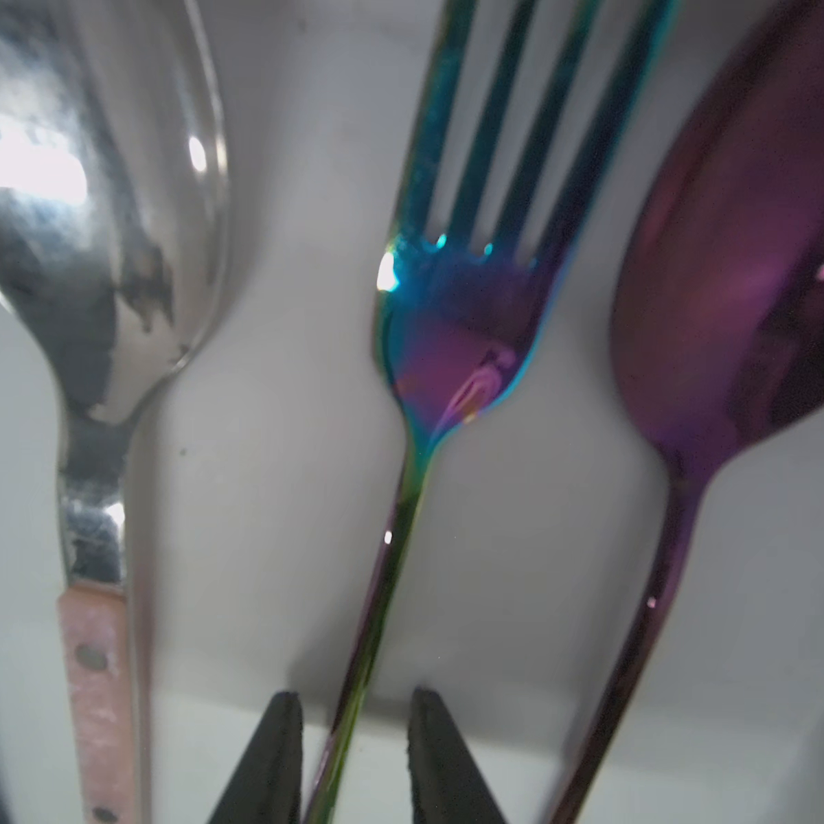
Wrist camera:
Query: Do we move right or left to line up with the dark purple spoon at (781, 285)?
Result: right
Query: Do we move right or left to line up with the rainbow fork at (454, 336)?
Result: right
